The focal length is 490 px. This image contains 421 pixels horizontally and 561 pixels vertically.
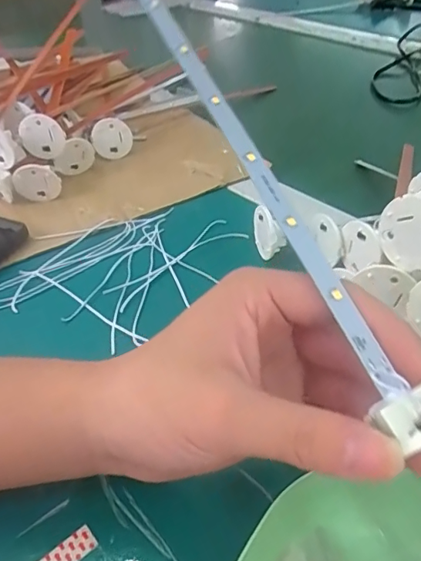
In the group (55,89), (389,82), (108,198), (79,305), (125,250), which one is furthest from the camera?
(389,82)

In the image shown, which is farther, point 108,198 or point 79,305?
point 108,198

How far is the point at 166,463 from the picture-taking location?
0.168 meters

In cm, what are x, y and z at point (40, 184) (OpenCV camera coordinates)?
(-14.8, -8.4, 43.9)

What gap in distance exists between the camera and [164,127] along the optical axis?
556mm

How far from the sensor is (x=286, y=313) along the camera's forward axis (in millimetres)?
182

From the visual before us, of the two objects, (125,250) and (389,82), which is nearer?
(125,250)

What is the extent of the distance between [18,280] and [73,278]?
39 mm

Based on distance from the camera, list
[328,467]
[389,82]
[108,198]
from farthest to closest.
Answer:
[389,82]
[108,198]
[328,467]

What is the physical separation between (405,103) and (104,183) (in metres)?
0.401

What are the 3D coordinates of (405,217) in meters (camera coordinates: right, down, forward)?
(0.101, -0.032, 0.249)

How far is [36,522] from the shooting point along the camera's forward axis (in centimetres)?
23.5

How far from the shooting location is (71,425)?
186mm

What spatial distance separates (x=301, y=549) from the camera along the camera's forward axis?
204mm

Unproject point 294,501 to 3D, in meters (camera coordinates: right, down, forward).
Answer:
(0.036, 0.094, 0.205)

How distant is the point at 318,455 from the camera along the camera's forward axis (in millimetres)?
146

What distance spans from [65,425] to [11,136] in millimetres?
313

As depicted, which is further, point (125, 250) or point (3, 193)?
point (3, 193)

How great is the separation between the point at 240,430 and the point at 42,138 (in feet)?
1.269

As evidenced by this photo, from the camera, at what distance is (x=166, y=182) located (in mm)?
449

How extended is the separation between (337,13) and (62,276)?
91.9 centimetres

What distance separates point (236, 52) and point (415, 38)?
0.333 metres

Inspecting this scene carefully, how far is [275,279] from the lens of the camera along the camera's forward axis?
18.4 cm
